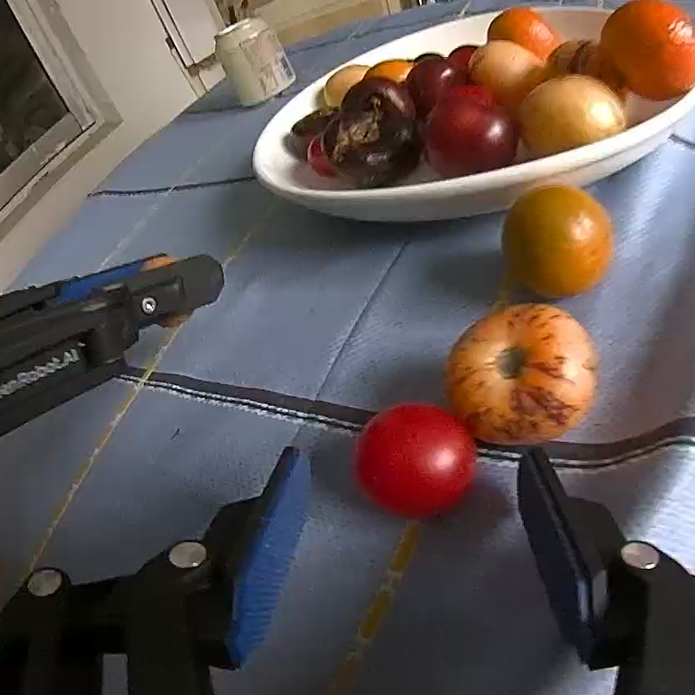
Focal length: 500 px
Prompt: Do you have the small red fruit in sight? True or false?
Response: True

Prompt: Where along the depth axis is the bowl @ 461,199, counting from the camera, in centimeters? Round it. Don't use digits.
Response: Seventeen centimetres

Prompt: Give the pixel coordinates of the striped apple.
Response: 520,373

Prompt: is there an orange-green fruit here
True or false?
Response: True

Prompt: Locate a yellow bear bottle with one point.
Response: No yellow bear bottle in this image

